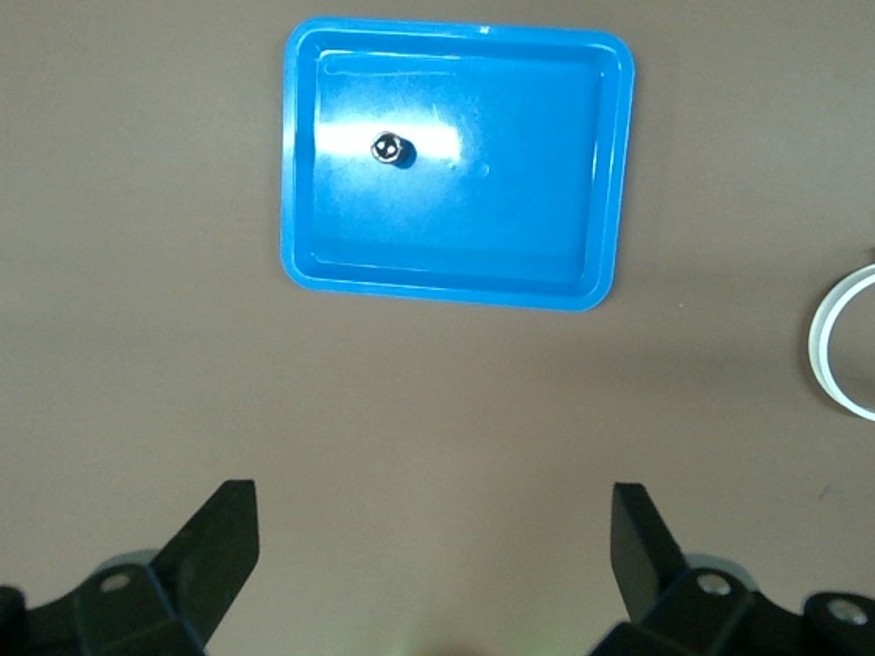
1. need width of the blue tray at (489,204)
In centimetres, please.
32.9 cm
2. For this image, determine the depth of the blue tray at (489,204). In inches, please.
24.1 in
